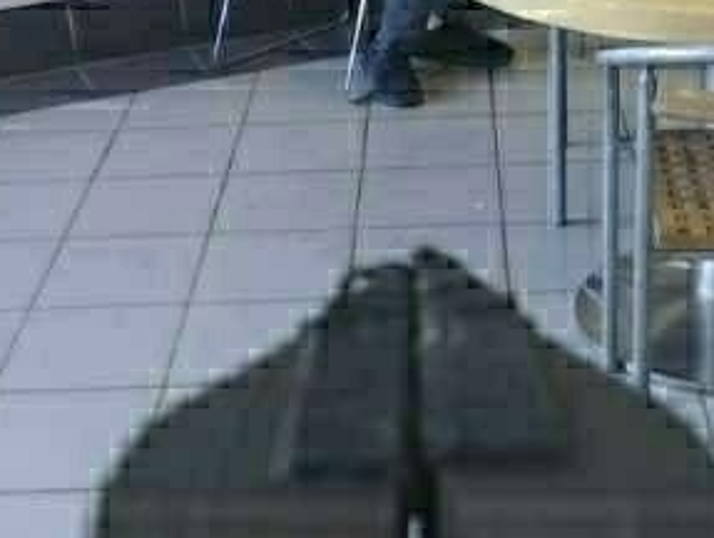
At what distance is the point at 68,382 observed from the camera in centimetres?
241.4

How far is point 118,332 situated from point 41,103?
1.001 metres

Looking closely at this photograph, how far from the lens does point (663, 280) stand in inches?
96.41

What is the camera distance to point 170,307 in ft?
8.482

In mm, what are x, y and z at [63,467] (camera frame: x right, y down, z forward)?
(-395, 267, 2223)

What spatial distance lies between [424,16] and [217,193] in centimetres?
57.5

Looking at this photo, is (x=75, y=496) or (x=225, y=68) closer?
(x=75, y=496)

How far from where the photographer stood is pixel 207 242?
2776mm

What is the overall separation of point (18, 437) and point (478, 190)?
966 millimetres

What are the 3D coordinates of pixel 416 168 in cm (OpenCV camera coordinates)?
(11.0, -18.6, 296.3)

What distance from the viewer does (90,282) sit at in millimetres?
2682

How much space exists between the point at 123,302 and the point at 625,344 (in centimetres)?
81.5

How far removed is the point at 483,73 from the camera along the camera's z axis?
3.362 meters

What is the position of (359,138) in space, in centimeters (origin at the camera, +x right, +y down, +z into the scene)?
(0.5, -25.2, 311.0)

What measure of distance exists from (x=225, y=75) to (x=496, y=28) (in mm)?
633

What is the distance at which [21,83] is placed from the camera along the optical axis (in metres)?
3.482

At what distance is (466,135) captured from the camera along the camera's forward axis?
3.083 m

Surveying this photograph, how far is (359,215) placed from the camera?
110.74 inches

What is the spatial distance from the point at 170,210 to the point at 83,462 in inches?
30.14
